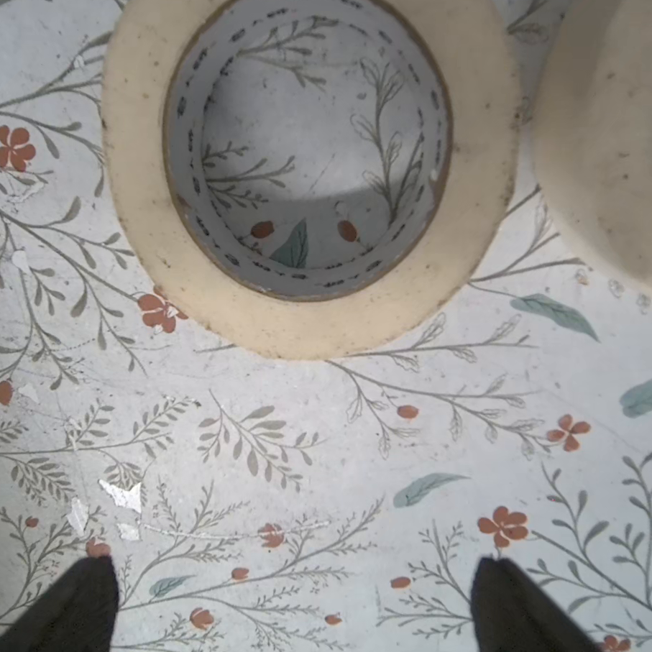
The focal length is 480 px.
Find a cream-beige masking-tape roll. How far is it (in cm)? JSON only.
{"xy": [313, 90], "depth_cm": 16.6}
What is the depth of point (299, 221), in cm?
17.8
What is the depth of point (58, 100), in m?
0.173
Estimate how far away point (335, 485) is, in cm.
20.5
